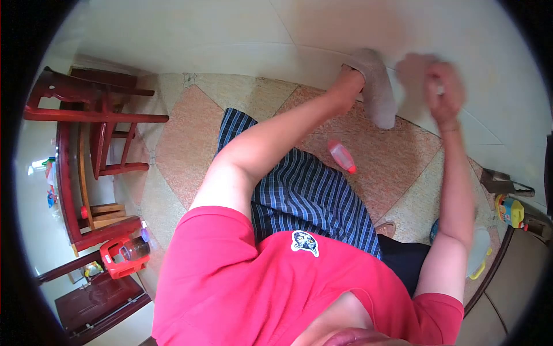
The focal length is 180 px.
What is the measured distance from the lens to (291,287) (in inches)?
5.94

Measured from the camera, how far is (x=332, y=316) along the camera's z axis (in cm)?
15.1

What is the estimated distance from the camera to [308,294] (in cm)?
15.9

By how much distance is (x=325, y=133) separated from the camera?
62.0 cm

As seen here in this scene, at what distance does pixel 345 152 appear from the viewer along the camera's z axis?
351 mm

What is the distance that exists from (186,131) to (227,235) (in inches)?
33.97

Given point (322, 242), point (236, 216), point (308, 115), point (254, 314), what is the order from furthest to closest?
point (308, 115)
point (322, 242)
point (236, 216)
point (254, 314)

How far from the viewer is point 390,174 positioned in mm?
565

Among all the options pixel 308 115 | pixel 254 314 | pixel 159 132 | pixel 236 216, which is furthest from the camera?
pixel 159 132

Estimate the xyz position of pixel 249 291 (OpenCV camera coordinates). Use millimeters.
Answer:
(-31, 93, 118)

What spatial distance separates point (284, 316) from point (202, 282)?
0.271 ft

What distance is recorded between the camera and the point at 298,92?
62.6 cm

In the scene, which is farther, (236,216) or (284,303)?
(236,216)

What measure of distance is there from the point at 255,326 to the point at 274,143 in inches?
9.35

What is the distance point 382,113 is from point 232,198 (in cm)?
32.3

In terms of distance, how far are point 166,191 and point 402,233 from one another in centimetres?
126.3

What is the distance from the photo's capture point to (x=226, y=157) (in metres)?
0.262

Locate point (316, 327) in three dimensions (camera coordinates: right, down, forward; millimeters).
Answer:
(29, 153, 128)

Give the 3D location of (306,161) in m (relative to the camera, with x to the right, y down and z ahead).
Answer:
(0.042, -0.032, 0.407)

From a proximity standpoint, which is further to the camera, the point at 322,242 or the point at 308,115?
the point at 308,115

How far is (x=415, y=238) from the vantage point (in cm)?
55.6

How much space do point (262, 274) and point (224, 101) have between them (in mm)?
762
